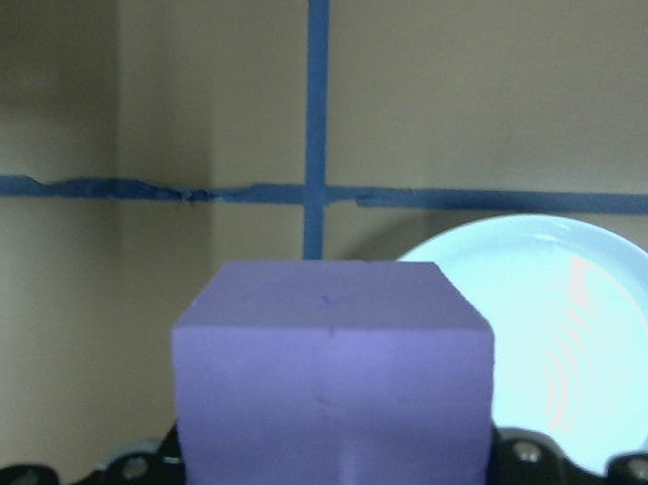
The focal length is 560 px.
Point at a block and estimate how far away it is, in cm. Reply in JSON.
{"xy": [326, 373], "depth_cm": 10.9}
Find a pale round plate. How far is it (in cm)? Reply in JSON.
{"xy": [573, 298], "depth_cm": 26.9}
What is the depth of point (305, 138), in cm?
26.9
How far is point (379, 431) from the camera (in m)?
0.110
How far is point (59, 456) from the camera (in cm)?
28.3
